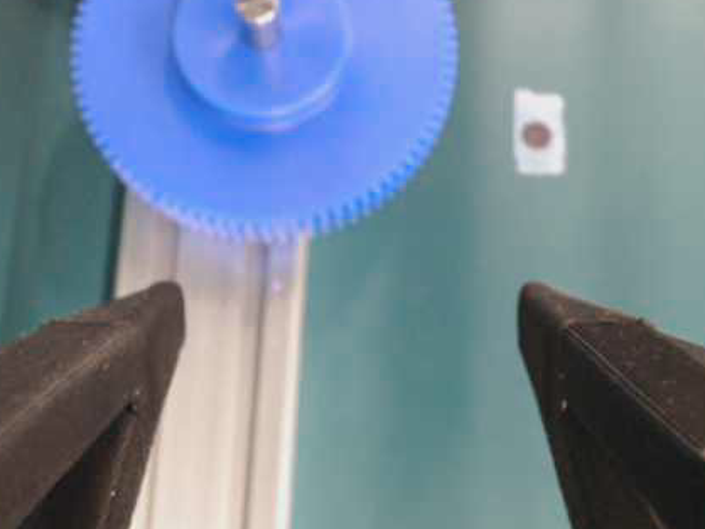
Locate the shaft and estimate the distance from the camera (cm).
(x=258, y=5), 31.0 centimeters

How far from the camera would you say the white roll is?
There isn't a white roll in this view.

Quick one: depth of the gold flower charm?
I can't find the gold flower charm in this picture.

